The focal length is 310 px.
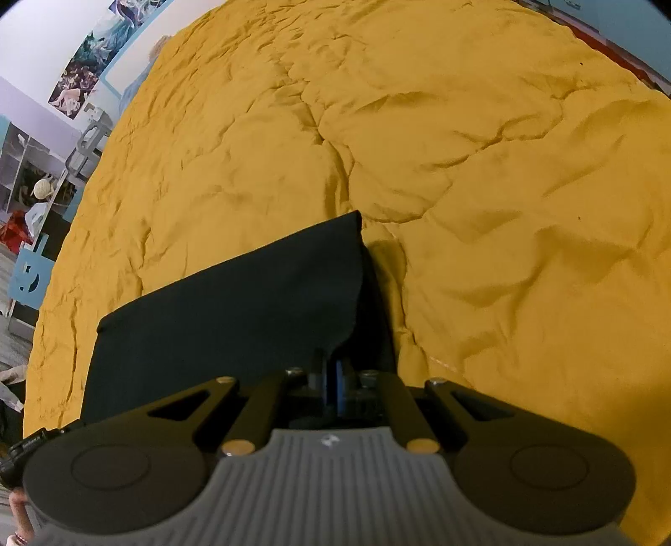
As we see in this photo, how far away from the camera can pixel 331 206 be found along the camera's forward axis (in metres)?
0.233

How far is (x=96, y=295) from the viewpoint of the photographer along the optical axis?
507 millimetres

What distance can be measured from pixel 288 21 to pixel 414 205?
805 millimetres

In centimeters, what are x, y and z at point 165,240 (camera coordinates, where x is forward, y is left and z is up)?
(38.9, 22.9, 5.9)

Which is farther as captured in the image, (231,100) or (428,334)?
(231,100)

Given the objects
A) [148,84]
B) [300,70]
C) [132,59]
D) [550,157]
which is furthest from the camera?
[132,59]

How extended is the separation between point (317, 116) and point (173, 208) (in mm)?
255

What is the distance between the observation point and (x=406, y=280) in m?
0.178

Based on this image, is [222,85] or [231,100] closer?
[231,100]

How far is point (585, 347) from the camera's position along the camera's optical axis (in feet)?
0.346

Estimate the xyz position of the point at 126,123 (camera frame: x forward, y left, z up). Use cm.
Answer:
(96.3, 84.4, 65.2)

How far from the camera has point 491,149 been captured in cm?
17.4

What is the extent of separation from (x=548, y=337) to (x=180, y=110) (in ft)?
3.343

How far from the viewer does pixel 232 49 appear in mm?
775

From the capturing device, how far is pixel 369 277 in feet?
0.568

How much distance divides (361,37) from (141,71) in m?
1.697

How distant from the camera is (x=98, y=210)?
31.57 inches

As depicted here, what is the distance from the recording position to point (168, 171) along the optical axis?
527 mm

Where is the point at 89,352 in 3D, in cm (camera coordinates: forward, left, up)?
(43.7, 44.2, -12.6)

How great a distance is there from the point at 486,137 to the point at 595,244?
0.105 meters

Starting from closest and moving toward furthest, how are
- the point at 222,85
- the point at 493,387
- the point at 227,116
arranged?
the point at 493,387 < the point at 227,116 < the point at 222,85

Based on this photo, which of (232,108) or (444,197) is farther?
(232,108)

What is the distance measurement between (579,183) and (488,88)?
0.116m
